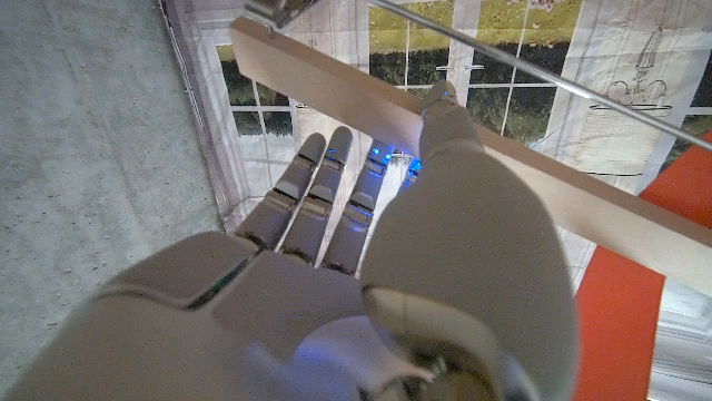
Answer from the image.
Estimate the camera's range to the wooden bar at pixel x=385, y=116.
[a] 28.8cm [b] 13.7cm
b

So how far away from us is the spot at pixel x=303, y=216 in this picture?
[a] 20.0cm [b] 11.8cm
b

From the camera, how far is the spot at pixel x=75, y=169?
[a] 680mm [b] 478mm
b

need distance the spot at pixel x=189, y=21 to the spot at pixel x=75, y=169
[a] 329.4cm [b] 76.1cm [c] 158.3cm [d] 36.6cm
d

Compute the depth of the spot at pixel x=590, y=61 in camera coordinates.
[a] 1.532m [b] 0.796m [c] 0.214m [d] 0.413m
d

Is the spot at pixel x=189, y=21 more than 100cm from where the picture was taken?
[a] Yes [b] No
b

